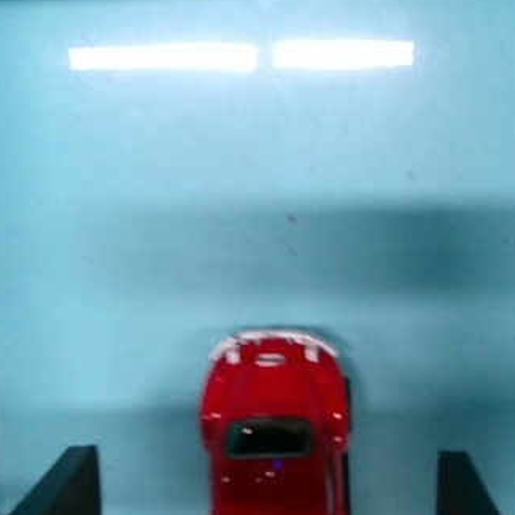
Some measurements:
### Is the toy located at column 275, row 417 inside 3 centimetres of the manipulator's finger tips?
Yes.

